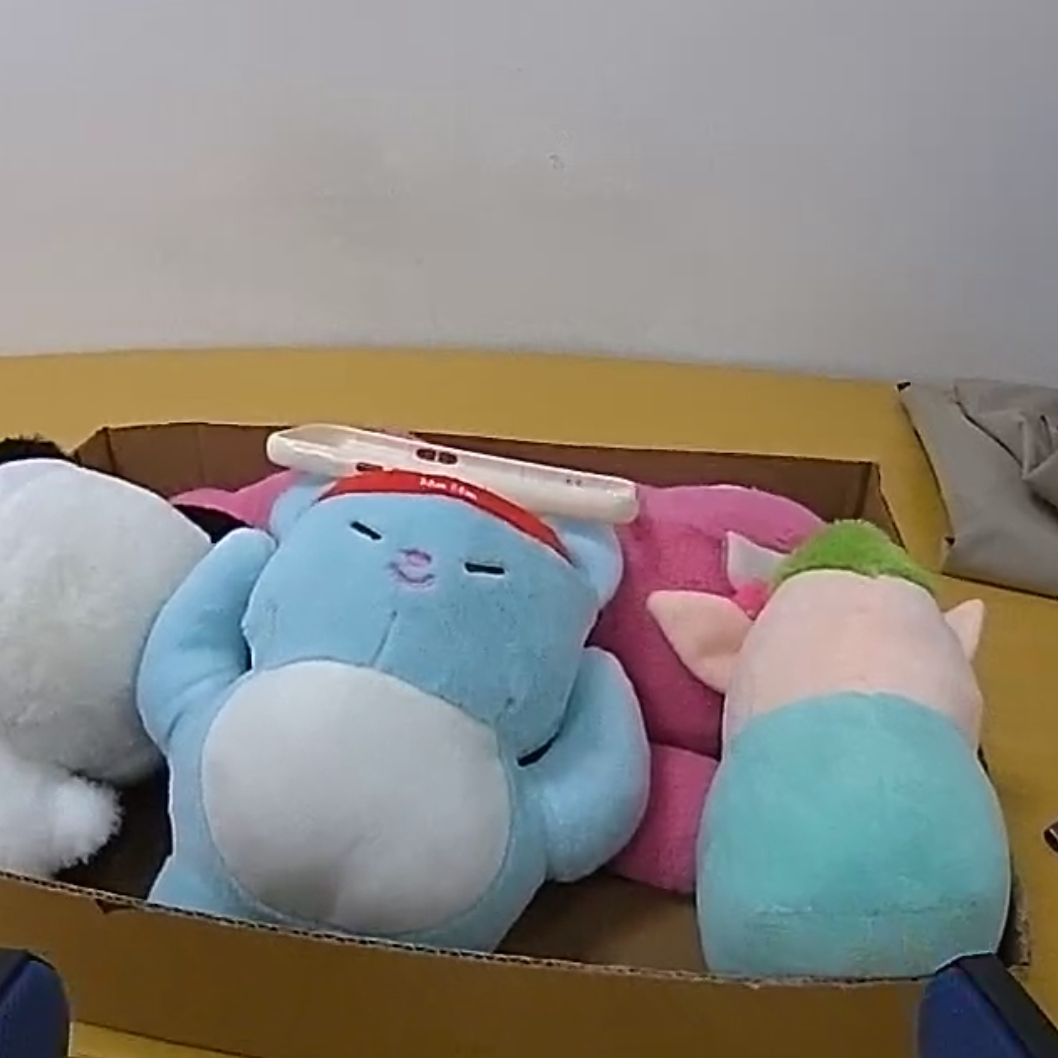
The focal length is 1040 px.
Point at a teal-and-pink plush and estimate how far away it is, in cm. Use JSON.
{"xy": [844, 793], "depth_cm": 26.4}
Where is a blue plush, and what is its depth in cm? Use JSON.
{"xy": [391, 710], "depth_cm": 30.2}
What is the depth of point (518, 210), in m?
0.85
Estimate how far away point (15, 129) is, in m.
0.82
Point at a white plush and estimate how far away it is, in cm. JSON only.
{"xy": [5, 659], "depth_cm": 33.0}
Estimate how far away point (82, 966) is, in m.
0.30
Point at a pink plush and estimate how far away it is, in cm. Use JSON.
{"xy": [669, 557], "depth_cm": 38.8}
